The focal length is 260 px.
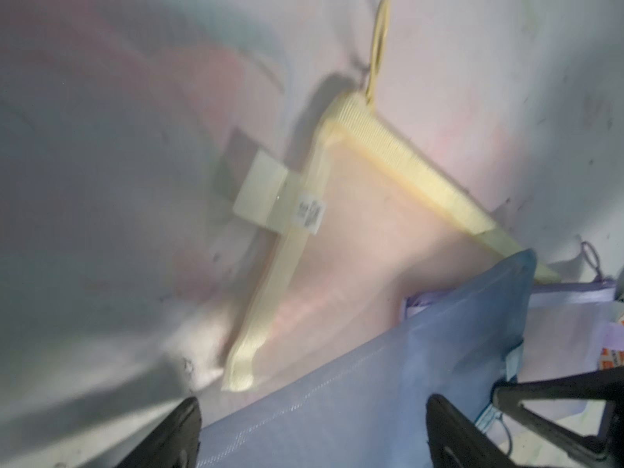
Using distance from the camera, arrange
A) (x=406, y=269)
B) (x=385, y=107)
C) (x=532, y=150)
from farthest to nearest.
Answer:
(x=532, y=150)
(x=406, y=269)
(x=385, y=107)

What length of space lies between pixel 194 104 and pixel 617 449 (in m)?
0.261

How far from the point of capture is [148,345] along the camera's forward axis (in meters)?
0.089

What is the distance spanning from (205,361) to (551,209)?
23.7 cm

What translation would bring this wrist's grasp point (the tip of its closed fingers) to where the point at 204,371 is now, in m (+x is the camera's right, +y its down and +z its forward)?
(-0.043, -0.005, 0.005)

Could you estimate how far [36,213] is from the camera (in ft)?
0.235

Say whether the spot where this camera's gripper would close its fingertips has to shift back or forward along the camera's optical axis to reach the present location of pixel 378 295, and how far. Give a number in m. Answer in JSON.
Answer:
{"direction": "forward", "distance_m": 0.035}

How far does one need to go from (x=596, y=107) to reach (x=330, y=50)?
215mm

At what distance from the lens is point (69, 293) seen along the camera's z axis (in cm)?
7.8

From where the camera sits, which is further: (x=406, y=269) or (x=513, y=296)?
(x=513, y=296)

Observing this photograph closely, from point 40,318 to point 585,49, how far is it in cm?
29.4

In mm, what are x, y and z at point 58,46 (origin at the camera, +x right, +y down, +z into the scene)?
(-63, -44, 68)

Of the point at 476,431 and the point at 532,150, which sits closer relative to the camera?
the point at 476,431

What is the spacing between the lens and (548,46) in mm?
148

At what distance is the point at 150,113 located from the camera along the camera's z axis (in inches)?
3.08

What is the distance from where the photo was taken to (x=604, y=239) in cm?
23.6

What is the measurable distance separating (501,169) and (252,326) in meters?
0.159

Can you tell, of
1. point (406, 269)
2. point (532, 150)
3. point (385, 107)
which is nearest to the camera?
point (385, 107)

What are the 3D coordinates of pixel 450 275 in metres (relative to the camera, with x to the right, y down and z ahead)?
(0.080, 0.023, 0.150)

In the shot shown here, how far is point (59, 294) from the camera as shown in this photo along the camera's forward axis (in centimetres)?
7.7

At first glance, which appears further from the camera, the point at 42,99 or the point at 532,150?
the point at 532,150

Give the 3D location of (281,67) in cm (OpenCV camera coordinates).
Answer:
(-1.0, -5.2, 9.1)

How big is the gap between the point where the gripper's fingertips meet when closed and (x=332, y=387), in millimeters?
38

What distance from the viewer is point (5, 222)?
2.73 inches

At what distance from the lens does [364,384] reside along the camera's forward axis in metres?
0.134

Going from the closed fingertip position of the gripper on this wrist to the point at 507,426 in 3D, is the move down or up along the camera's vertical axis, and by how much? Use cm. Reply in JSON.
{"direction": "down", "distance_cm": 10.3}
